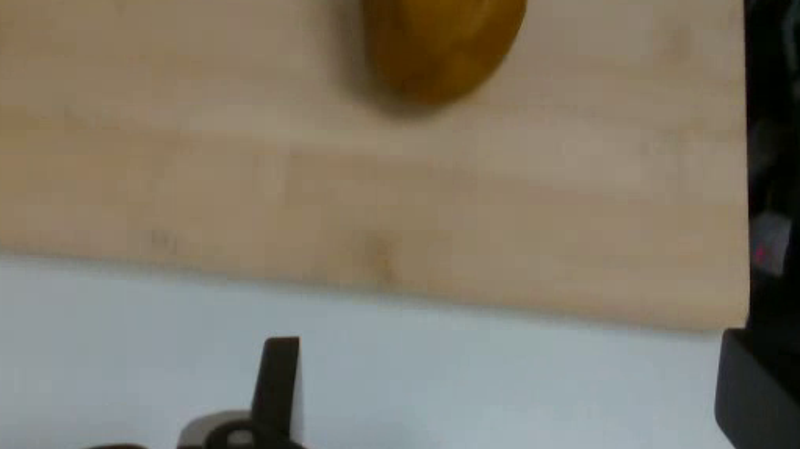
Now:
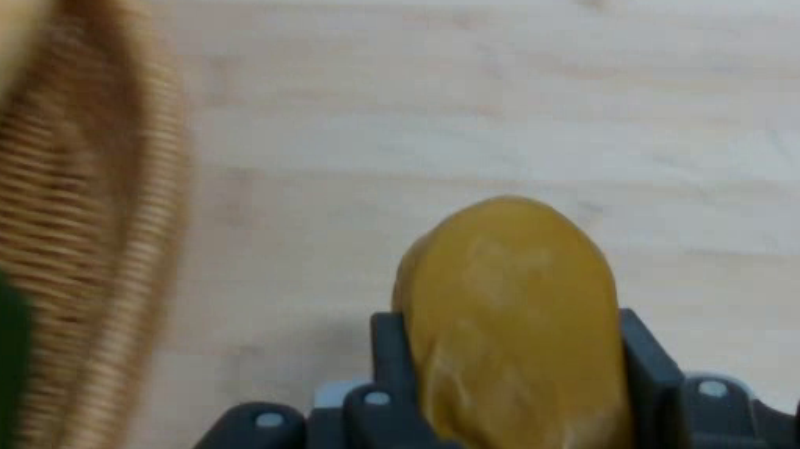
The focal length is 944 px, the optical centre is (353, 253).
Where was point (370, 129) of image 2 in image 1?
out of view
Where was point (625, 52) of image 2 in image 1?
out of view
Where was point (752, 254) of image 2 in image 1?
out of view
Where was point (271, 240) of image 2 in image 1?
out of view
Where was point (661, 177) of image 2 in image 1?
out of view
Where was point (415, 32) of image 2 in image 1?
out of view
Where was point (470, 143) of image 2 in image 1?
out of view
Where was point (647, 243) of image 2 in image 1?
out of view
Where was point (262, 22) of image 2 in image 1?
out of view
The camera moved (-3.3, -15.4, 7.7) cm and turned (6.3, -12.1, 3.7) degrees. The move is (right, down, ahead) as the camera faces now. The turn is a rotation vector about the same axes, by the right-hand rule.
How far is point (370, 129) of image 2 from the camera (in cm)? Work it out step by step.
Same point in image 1: out of view, so can't triangulate
Depth by eye ~ 33.4 cm
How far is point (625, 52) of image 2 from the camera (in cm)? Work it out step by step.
Same point in image 1: out of view, so can't triangulate
Depth by eye ~ 34.1 cm
